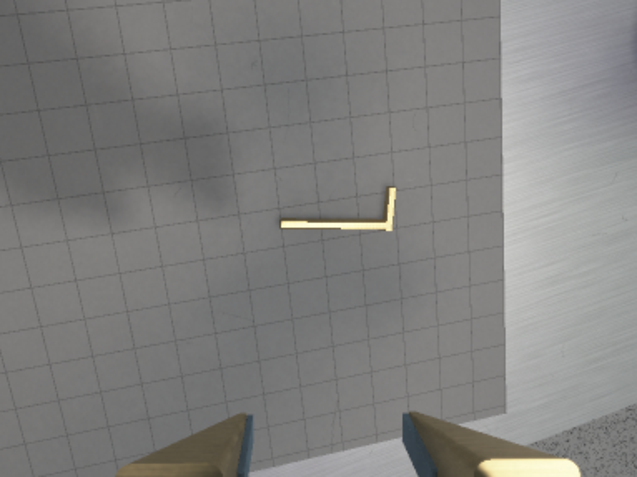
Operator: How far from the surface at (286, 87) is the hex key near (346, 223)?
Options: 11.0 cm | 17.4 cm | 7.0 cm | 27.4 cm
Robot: 7.0 cm
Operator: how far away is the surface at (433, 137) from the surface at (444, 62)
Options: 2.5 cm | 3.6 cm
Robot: 3.6 cm
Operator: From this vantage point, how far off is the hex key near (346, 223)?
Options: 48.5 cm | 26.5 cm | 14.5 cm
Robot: 26.5 cm
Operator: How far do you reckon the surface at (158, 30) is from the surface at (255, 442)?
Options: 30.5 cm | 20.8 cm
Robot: 20.8 cm
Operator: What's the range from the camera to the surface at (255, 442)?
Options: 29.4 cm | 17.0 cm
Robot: 29.4 cm
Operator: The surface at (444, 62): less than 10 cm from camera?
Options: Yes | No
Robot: No
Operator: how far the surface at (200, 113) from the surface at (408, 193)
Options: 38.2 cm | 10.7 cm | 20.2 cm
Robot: 10.7 cm
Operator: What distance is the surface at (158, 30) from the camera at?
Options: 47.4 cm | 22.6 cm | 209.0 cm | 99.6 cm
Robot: 22.6 cm
